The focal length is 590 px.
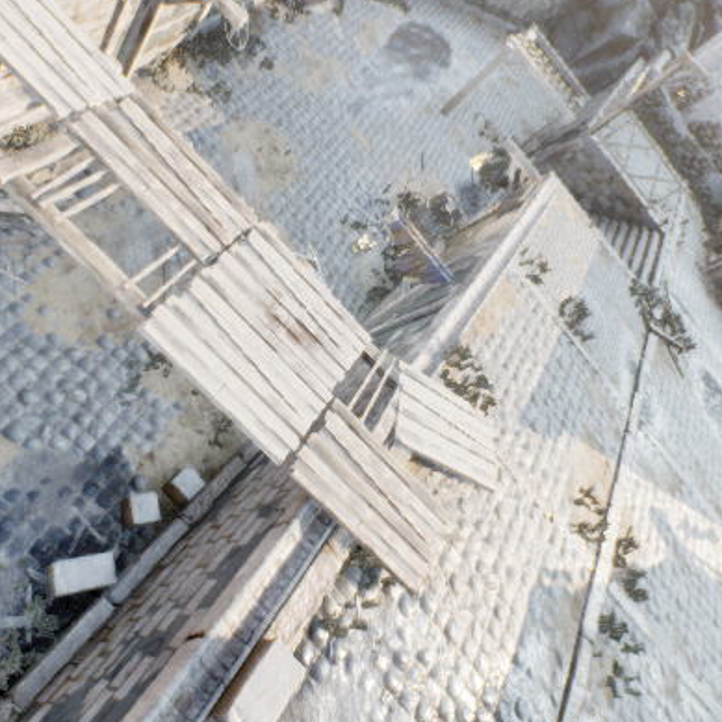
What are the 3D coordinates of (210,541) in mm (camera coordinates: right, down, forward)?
(-1969, 2346, 7606)

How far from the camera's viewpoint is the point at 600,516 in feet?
32.9

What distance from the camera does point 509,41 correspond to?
60.6 feet

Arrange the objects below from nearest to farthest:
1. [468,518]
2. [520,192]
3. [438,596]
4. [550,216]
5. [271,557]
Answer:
[271,557], [438,596], [468,518], [550,216], [520,192]

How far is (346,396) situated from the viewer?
9724 mm

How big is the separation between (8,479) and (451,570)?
19.2 ft

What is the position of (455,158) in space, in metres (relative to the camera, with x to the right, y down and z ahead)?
(3.05, -6.62, 19.74)

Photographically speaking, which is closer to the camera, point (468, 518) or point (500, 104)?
point (468, 518)

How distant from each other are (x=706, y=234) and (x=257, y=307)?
20.9 m

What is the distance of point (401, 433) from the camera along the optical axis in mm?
7518

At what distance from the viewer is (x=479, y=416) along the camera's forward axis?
29.1 ft

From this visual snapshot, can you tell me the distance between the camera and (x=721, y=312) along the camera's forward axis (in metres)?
19.3

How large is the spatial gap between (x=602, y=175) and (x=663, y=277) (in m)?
4.11

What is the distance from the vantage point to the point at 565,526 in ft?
30.5

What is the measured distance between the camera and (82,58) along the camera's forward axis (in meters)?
6.65

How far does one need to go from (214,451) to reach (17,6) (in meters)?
6.52

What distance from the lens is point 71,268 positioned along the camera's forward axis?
935cm

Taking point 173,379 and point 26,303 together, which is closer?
point 26,303

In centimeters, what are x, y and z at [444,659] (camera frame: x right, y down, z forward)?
(92, 337, 676)

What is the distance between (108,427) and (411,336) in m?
5.25

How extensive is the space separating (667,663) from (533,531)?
3225mm

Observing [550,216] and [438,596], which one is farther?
[550,216]

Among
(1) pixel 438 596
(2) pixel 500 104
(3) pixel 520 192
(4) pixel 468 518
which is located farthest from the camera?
(2) pixel 500 104
